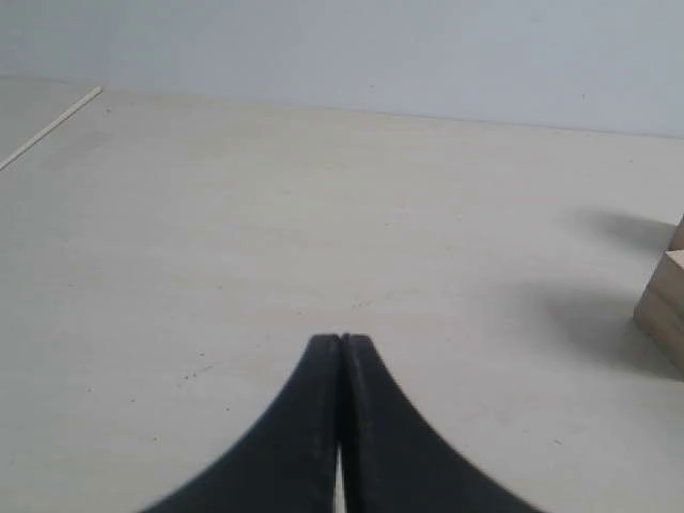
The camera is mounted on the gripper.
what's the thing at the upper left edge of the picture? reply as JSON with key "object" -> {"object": "thin pale stick or strip"}
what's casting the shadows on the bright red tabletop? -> The tabletop is pale beige-grey, not bright red, and the shadows are next to the wooden block shapes at the right edge.
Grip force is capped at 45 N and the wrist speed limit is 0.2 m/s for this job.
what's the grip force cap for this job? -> 45 N
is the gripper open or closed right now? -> The gripper looks closed, with its two dark fingers together.
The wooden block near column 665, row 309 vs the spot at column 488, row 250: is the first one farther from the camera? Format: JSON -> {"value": false}
